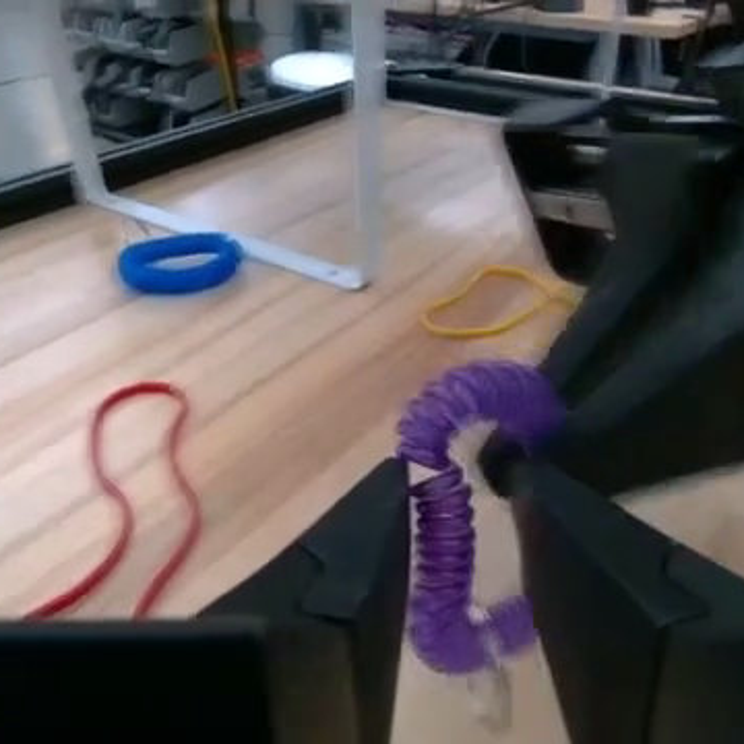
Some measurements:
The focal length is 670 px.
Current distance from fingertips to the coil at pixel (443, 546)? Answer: approximately 1.0 cm
